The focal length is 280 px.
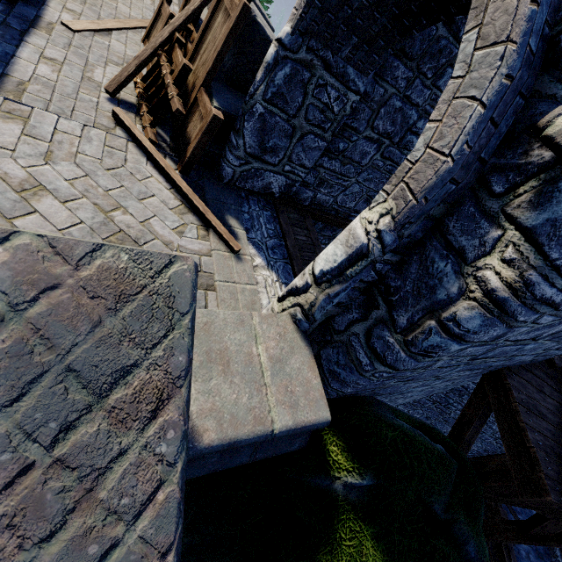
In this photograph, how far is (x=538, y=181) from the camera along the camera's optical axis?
146cm

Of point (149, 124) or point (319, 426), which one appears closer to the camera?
point (319, 426)

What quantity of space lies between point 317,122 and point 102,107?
11.2 ft

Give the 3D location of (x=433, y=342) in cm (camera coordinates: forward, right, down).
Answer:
(189, 102, 42)

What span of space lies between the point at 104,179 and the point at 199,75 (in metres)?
2.41

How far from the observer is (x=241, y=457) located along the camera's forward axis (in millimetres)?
2129

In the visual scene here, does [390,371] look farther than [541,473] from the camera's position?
No

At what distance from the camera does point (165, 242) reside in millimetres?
3695

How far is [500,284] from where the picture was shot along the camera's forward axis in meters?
1.56

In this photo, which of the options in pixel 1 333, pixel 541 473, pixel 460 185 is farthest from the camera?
pixel 541 473

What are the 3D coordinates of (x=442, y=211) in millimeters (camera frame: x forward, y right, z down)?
(1837, 1053, -456)

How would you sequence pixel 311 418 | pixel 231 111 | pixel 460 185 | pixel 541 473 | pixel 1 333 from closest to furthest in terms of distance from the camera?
1. pixel 1 333
2. pixel 460 185
3. pixel 311 418
4. pixel 541 473
5. pixel 231 111

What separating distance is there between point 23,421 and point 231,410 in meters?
1.25

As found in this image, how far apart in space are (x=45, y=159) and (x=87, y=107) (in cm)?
143

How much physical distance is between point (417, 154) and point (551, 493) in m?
4.07

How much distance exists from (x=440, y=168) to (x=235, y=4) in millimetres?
4220

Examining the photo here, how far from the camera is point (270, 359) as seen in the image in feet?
7.48

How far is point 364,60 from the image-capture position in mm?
3785

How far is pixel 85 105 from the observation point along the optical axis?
430 centimetres

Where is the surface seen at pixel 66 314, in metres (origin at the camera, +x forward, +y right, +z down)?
(0.92, -0.70, 0.11)

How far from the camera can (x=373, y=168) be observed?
5633 millimetres

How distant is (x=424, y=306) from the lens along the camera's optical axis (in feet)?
6.23

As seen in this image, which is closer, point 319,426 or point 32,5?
point 319,426
